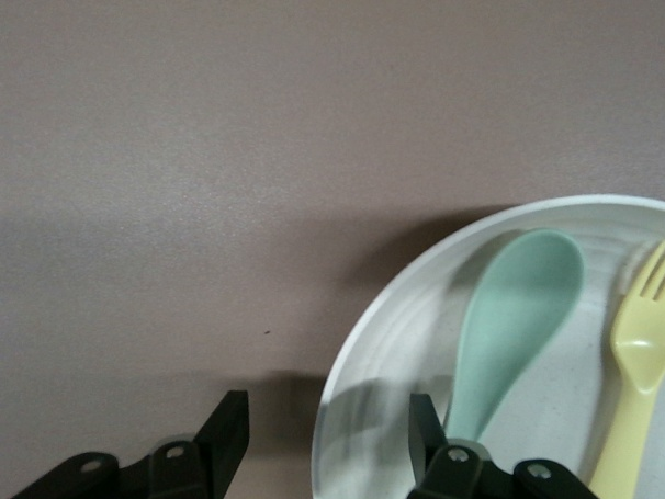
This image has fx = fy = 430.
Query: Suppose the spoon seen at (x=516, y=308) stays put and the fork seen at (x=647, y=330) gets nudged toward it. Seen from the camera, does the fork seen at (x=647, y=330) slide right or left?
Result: left
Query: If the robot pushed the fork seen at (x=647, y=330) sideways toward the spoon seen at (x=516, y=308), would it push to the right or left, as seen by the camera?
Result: left
